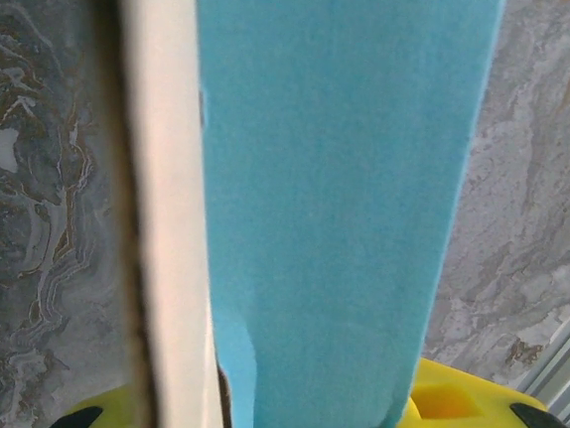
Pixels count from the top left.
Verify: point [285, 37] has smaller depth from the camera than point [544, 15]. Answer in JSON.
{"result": true}

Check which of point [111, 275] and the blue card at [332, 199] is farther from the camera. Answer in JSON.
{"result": "point [111, 275]"}

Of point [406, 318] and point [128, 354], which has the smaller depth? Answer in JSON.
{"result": "point [406, 318]"}

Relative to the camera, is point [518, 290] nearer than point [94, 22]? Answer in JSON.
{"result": false}

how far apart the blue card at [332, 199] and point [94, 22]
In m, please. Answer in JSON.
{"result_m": 0.156}

